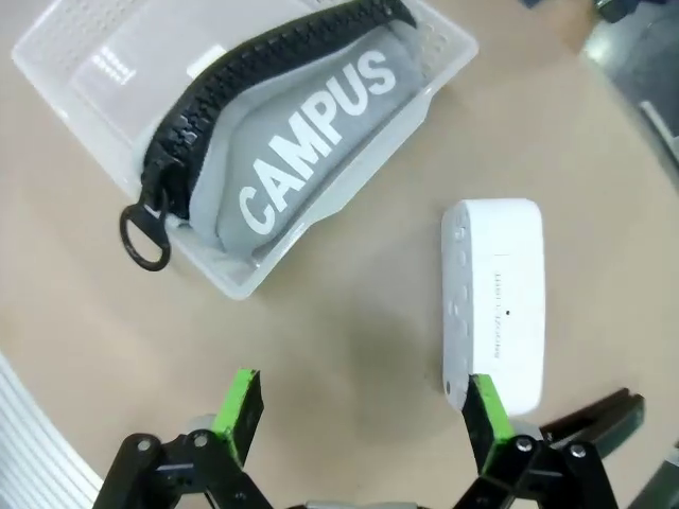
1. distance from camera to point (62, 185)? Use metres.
0.271 m
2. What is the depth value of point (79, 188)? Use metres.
0.272 m
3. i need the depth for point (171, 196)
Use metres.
0.179 m
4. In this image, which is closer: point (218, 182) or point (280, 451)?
point (218, 182)
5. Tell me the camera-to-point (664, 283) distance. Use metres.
0.285 m
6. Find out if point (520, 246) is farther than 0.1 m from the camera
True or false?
true
